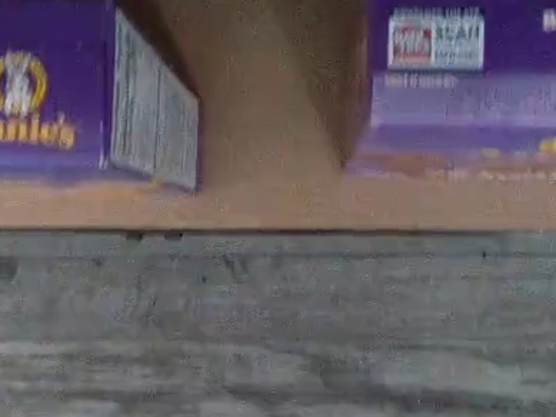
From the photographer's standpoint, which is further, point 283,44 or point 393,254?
point 393,254

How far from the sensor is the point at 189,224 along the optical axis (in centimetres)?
43.0

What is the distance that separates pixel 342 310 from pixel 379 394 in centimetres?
5.1

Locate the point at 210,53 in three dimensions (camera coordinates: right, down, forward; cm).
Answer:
(-3.4, -7.8, 43.0)

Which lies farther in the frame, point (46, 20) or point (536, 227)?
point (536, 227)

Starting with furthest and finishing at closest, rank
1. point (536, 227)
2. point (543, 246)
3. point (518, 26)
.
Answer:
point (543, 246) → point (536, 227) → point (518, 26)

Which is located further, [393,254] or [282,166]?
[393,254]

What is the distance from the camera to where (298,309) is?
494mm

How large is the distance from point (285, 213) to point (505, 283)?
14.5 centimetres

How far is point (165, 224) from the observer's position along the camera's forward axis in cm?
43.1

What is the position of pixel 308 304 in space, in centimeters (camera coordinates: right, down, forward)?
(1.7, 5.5, 49.4)

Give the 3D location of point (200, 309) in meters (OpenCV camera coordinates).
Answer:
(-0.044, 0.058, 0.496)

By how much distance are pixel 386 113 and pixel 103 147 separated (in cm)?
7.6

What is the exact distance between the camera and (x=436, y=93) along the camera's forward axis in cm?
22.4

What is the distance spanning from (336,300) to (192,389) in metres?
0.10

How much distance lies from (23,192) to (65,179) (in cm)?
14.3

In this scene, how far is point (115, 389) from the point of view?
0.50 meters

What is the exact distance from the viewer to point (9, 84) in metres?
0.23

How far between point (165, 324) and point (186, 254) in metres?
0.04

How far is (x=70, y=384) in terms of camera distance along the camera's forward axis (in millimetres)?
497

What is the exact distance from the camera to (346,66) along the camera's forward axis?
42.8 cm

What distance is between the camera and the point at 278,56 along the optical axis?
42.9 cm

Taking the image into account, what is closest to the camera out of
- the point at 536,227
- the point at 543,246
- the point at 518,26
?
the point at 518,26
